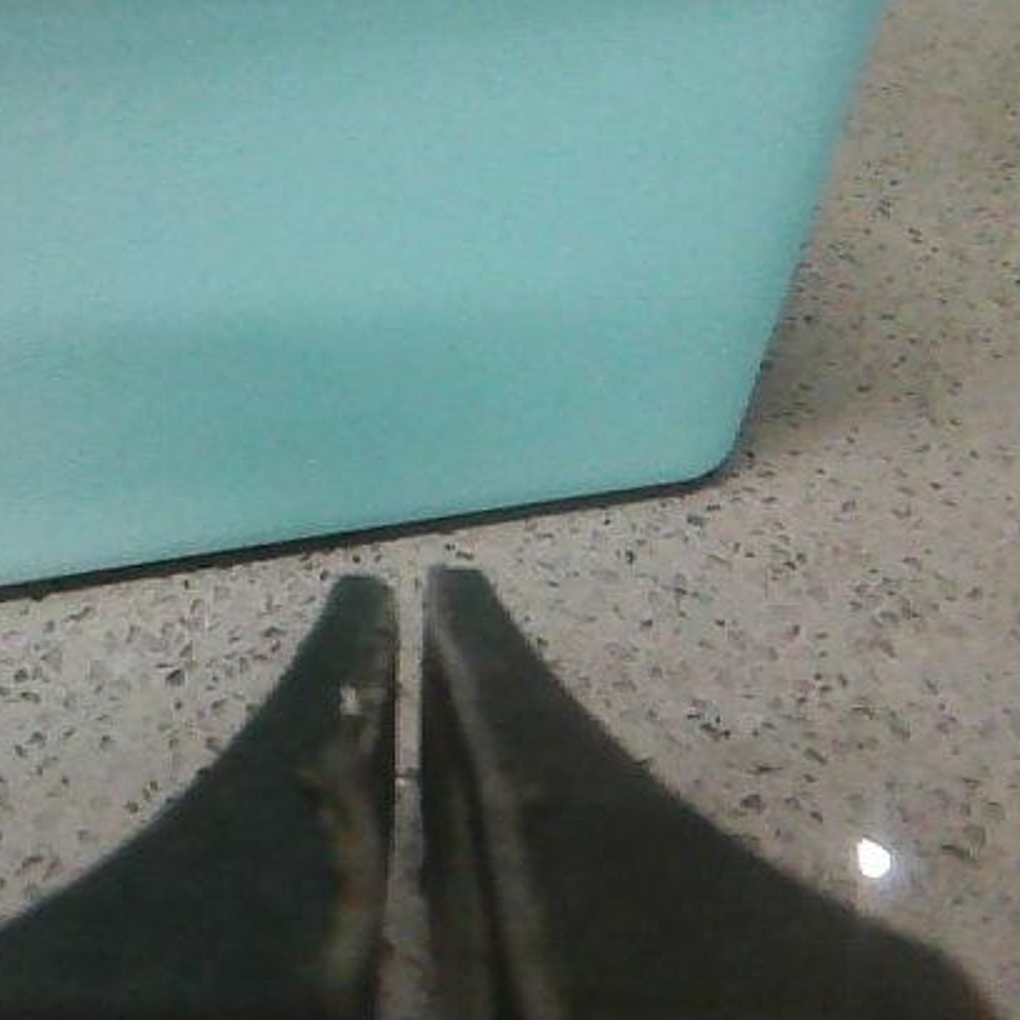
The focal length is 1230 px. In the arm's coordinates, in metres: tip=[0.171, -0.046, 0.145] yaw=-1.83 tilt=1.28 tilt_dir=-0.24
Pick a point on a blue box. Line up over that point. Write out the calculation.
Blue box: pixel (206, 223)
Where the gripper would land: (407, 936)
Gap right in the picture: about -0.022 m
Gap up in the picture: about 0.053 m
Picture right, in the arm's axes = (cos(yaw), sin(yaw)) = (cos(-1.83), sin(-1.83)) = (-0.256, -0.967)
Picture up, in the arm's axes = (-sin(yaw), cos(yaw)) = (0.967, -0.256)
Move = gap right * picture right + gap up * picture up = -0.022 * (-0.256, -0.967) + 0.053 * (0.967, -0.256) = (0.057, 0.008) m
Goal = tip + move = (0.171, -0.046) + (0.057, 0.008) = (0.228, -0.038) m
Distance to move = sqrt(0.057^2 + 0.008^2) = 0.058 m
Lined up before moving (within 0.02 m)? 0.058 >= 0.02, so no
